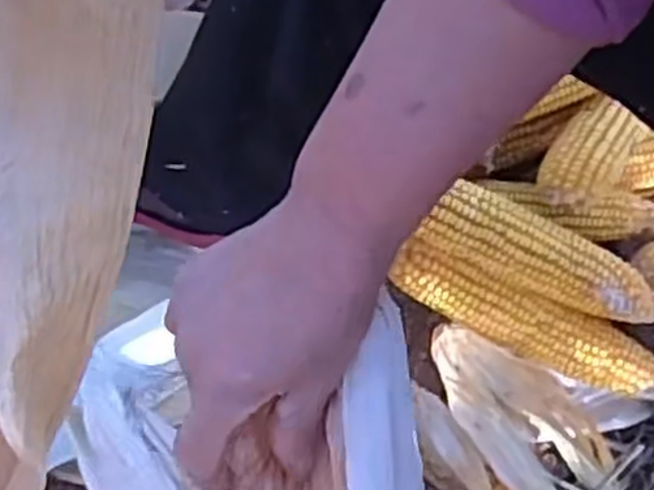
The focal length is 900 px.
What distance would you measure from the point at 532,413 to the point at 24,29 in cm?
59.8

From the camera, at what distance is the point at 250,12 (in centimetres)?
52.6

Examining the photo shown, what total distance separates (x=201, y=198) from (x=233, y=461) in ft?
0.936

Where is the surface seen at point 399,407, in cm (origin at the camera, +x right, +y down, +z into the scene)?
(3.3, 7.4, 41.7)

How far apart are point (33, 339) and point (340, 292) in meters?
0.153

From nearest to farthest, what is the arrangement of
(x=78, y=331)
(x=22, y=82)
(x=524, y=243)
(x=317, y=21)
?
(x=22, y=82) → (x=78, y=331) → (x=317, y=21) → (x=524, y=243)

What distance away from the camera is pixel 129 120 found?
227 millimetres

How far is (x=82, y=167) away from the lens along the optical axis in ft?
0.752

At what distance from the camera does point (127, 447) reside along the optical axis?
0.408 metres

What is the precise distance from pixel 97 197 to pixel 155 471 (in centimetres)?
19.8

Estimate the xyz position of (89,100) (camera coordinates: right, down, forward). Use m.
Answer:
(-0.059, -0.036, 0.219)

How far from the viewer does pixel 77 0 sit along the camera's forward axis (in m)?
0.202

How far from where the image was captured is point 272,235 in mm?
390

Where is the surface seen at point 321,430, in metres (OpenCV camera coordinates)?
(-0.003, 0.085, 0.419)

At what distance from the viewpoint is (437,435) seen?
0.694 metres

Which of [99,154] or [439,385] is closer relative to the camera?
[99,154]

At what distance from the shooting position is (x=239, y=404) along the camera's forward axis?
37.7 centimetres

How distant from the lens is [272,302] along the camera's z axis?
0.368 metres

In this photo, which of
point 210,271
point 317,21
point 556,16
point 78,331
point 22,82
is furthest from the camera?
point 317,21

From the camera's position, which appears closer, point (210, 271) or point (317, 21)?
point (210, 271)

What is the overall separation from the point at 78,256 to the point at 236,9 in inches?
12.97

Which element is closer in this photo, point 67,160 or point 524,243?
point 67,160

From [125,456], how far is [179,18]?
0.386 m
